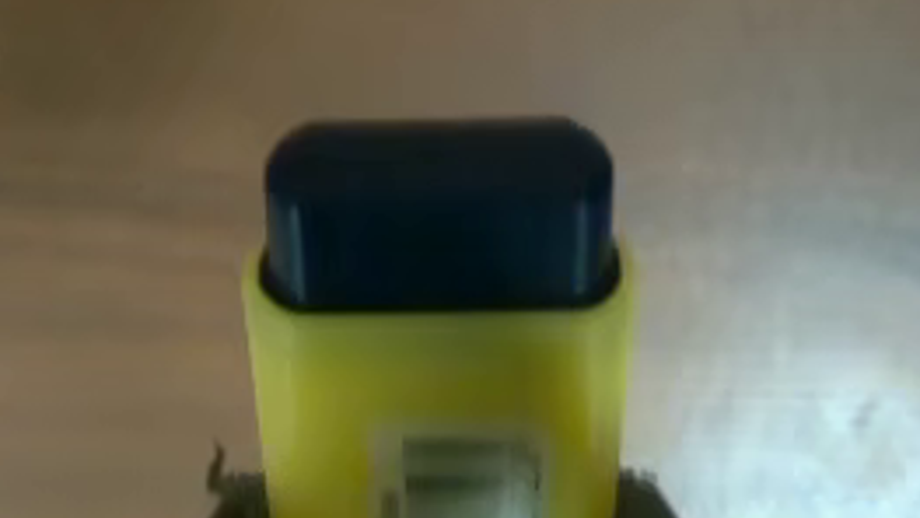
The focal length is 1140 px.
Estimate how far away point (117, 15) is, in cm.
21.3
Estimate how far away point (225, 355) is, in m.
0.231
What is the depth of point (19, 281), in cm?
22.6
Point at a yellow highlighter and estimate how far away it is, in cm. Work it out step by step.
Position in the image: (439, 278)
Endpoints: (264, 435), (617, 435)
Size in the image = 617 - 264 = 353 px
Real size ~ 2.4 cm
Distance = focal length * real size / size in the image = 1140 * 2.4 / 353 = 7.8 cm
